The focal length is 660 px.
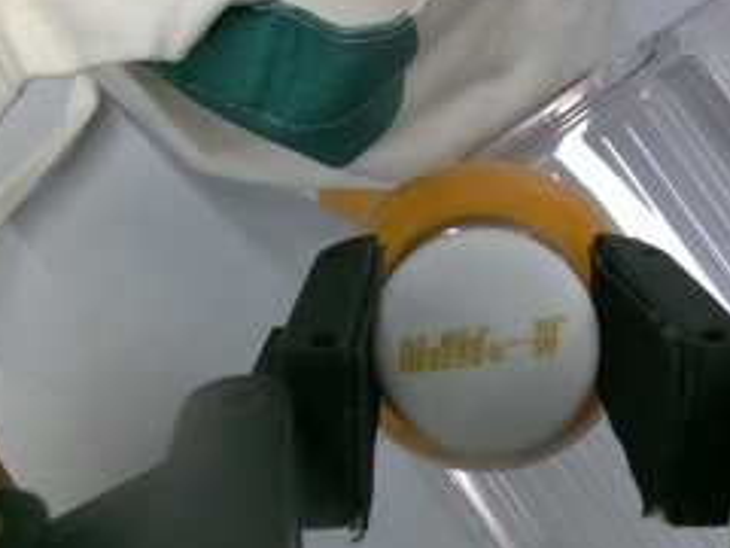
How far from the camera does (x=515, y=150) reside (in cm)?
24.9

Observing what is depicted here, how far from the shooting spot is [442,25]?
13.7cm

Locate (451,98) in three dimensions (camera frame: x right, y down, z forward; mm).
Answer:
(22, -44, 162)

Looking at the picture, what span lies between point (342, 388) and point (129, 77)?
0.165m

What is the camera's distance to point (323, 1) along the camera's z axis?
0.853ft

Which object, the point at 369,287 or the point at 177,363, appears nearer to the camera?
the point at 369,287

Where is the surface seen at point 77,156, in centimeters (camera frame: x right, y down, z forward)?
(-11.6, -4.8, 27.9)

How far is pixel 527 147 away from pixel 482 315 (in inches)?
6.83

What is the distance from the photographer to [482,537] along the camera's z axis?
0.252 meters

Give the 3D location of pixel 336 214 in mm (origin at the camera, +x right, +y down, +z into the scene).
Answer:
(-11, -23, 259)

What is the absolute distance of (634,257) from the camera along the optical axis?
92mm

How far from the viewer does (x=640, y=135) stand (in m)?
0.239

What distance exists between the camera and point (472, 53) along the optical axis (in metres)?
0.154

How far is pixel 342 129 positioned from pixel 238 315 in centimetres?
13.8

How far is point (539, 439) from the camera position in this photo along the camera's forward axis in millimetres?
86

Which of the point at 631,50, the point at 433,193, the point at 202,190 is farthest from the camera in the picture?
the point at 202,190

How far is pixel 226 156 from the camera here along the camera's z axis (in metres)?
0.202

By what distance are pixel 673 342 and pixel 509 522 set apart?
0.198m

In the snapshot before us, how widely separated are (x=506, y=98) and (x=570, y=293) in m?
0.097

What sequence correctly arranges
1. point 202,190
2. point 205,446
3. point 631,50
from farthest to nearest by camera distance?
point 202,190 → point 631,50 → point 205,446

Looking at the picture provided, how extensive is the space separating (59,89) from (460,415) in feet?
0.834

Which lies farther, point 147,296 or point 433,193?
point 147,296

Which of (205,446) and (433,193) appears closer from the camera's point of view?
(205,446)
